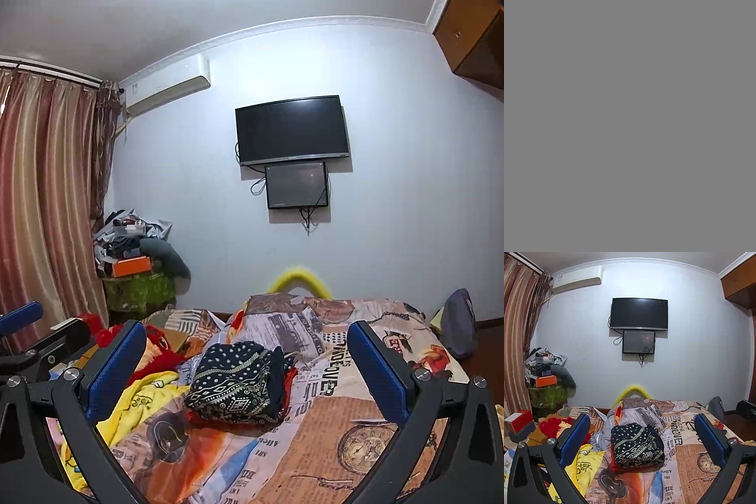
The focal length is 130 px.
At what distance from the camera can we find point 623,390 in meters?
1.662

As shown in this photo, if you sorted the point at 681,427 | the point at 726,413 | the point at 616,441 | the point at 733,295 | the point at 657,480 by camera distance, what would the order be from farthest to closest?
the point at 726,413
the point at 733,295
the point at 681,427
the point at 616,441
the point at 657,480

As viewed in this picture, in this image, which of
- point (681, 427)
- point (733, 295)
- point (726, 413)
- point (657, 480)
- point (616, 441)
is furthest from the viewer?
point (726, 413)

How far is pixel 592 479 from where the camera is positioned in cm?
31.3

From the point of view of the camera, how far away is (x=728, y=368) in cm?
152.3

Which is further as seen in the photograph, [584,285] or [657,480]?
[584,285]

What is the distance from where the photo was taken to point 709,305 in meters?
1.375

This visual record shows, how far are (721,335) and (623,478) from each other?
6.712 feet

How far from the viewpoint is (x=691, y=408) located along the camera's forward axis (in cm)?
82.0

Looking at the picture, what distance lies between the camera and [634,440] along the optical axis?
486 millimetres

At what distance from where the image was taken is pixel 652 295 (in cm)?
141.6

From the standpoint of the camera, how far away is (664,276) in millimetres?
1338

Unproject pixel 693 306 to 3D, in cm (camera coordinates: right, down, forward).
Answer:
(88.4, -104.2, 140.0)

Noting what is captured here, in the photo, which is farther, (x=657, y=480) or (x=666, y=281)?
(x=666, y=281)

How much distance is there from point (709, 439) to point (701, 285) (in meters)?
2.206

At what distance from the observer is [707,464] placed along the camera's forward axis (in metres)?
0.343

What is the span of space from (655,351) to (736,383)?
153.3 cm

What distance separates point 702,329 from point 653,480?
181.2cm

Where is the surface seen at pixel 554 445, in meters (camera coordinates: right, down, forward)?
(-0.059, 0.050, 0.072)

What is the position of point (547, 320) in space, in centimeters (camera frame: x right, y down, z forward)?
(-136.4, -92.2, 154.2)

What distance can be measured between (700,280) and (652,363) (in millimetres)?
1620

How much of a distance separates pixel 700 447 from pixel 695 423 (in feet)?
1.622

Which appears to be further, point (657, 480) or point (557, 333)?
point (557, 333)
